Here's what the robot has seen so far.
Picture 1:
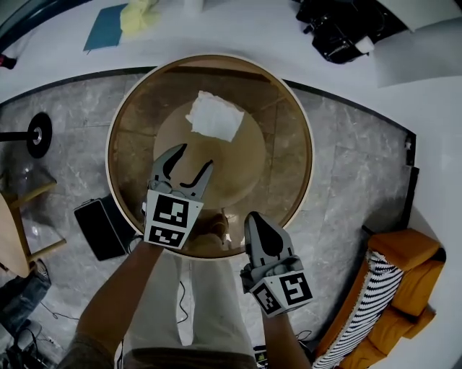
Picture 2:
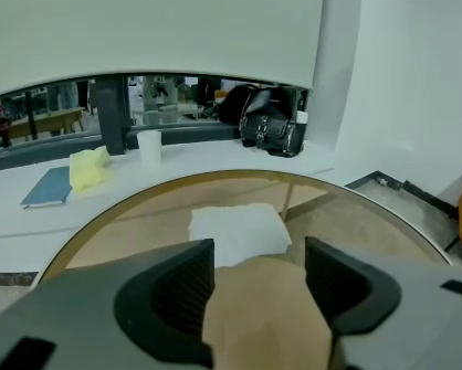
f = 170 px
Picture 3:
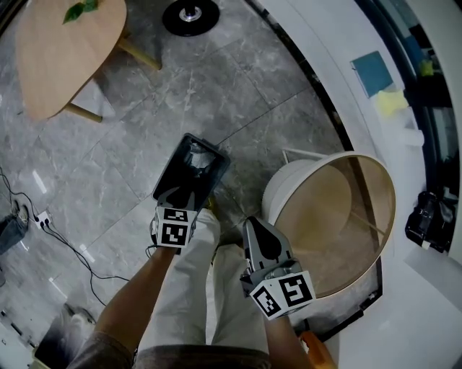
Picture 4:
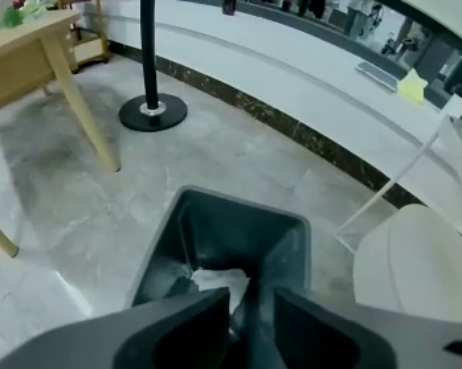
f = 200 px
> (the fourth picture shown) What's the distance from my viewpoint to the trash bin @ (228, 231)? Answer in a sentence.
It's 331 millimeters away.
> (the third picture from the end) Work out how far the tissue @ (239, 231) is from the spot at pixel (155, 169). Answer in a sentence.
I get 413 millimeters.
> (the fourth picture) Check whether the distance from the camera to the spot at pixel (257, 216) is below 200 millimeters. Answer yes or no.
No.
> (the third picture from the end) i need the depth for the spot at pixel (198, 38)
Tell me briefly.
Roughly 440 millimeters.
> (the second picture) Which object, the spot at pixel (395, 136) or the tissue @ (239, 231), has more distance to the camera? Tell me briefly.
The spot at pixel (395, 136).
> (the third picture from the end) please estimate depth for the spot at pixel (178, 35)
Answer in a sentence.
That's 417 millimeters.
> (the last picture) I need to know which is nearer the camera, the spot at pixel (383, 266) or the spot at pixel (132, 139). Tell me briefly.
The spot at pixel (383, 266).
